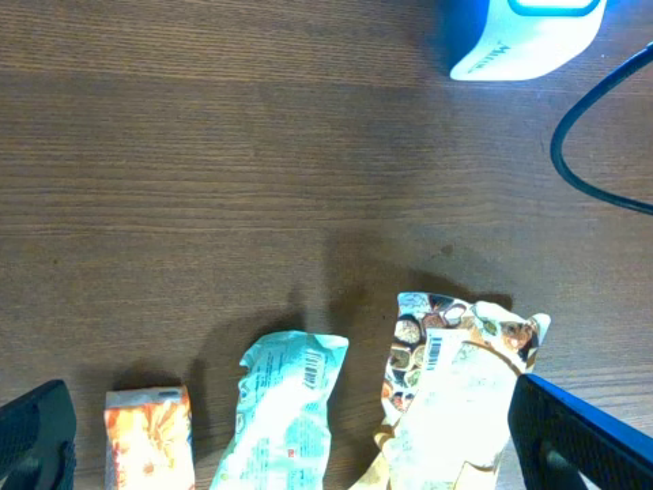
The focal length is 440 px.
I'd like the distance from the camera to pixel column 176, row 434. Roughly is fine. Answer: approximately 0.28 metres
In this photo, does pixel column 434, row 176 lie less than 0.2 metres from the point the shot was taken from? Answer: no
